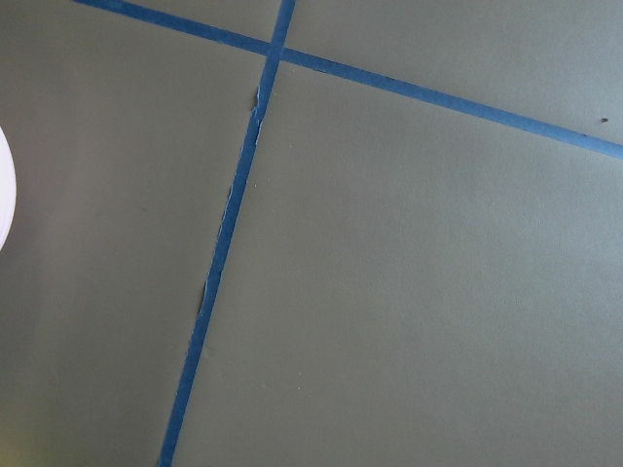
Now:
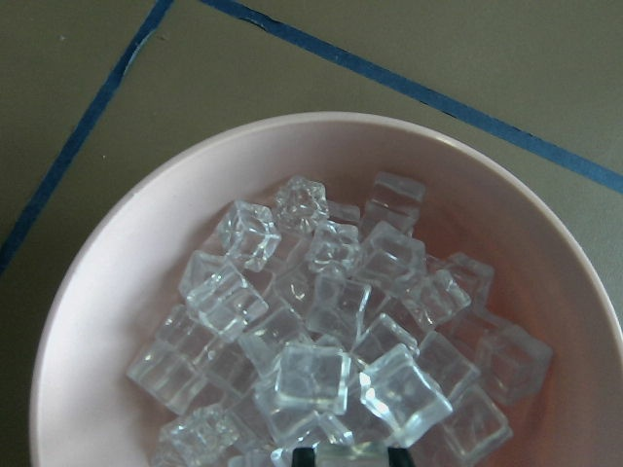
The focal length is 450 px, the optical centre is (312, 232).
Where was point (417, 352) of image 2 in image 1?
out of view
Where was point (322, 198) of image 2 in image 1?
out of view
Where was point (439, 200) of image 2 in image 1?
out of view
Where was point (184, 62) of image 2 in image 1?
out of view
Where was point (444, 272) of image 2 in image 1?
out of view
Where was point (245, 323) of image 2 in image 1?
out of view
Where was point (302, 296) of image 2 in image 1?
out of view
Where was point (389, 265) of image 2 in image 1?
out of view
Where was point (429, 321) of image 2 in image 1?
out of view
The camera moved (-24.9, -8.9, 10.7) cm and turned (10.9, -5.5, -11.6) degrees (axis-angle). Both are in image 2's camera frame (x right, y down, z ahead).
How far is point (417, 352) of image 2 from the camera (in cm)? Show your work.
In image 1: out of view, so can't triangulate
Depth ~ 18.7 cm
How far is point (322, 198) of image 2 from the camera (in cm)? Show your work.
In image 1: out of view, so can't triangulate
Depth ~ 20.6 cm
